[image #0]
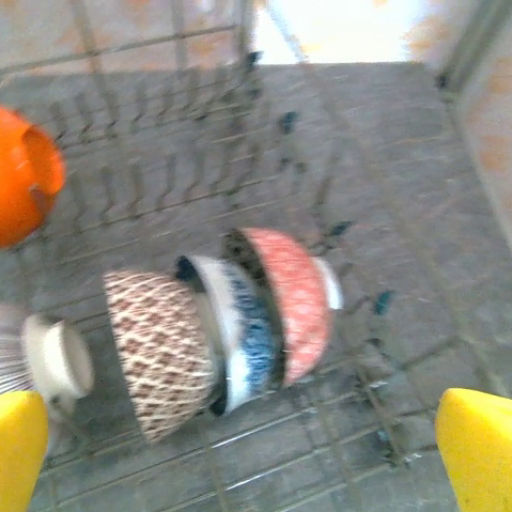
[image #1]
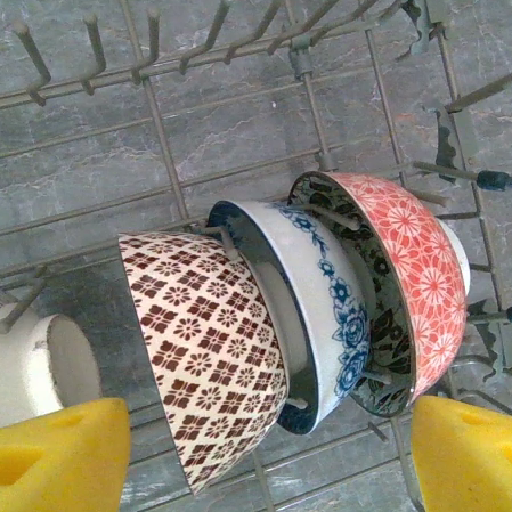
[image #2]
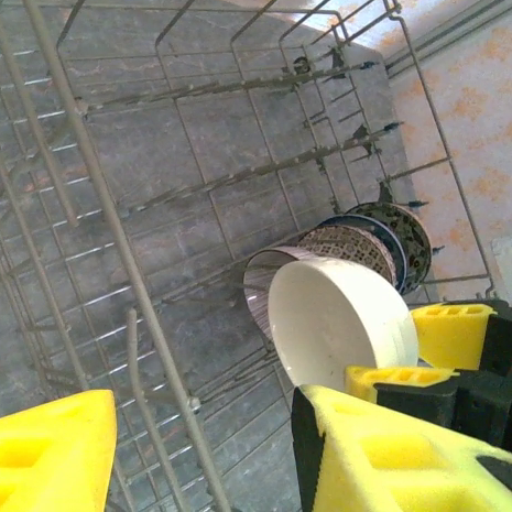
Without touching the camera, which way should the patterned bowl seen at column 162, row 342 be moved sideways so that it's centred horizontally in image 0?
Right
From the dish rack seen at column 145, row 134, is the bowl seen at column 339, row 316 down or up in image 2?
Down
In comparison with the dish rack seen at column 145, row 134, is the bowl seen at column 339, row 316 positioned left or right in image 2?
Right
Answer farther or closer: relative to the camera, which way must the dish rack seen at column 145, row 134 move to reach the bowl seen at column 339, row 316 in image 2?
Closer
